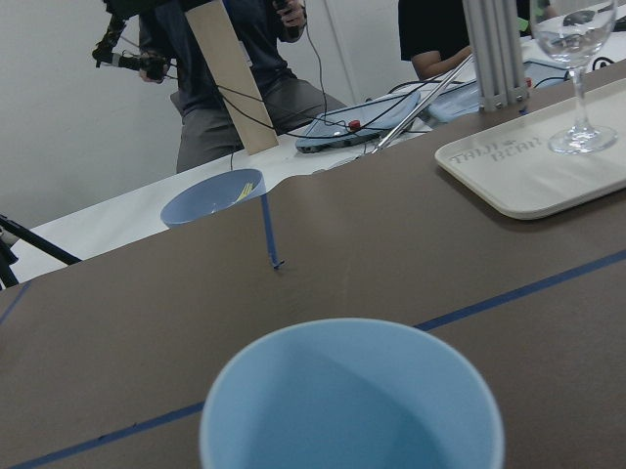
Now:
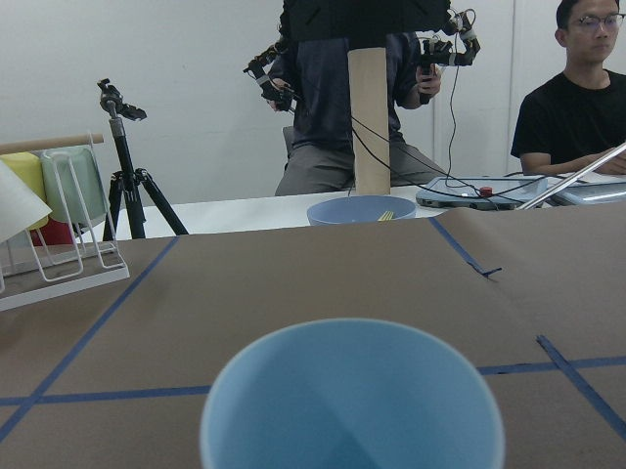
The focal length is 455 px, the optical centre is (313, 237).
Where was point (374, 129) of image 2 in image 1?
[238, 90]
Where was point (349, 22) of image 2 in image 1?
out of view
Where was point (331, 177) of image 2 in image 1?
[225, 136]
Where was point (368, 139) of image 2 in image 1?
[236, 101]
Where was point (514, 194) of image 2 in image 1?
[383, 121]
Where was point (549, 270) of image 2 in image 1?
[334, 246]
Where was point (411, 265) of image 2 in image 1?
[219, 269]
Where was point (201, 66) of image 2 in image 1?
[78, 45]
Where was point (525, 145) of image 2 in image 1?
[412, 47]
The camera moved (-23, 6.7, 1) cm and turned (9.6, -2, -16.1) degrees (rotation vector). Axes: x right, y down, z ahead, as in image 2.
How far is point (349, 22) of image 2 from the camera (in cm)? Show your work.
Match in image 1: out of view, so can't triangulate
Estimated depth ≈ 116.6 cm
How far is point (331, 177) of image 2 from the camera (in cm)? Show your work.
Match in image 1: (225, 136)
Lens distortion: small
Corrected for the turn = (225, 136) rotated by (-9.6, 2, 16.1) degrees = (263, 196)
Parallax in x = 263 − 331 = -68 px
Pixels from centre = 263 − 313 = -50 px
Depth = (focal length × move right − pixels from centre × move ahead) ÷ parallax = (455 × (-23) − (-50) × 1) ÷ (-68) = (-10465 − (-50)) ÷ (-68) = -10415 ÷ (-68) = 153.2 cm
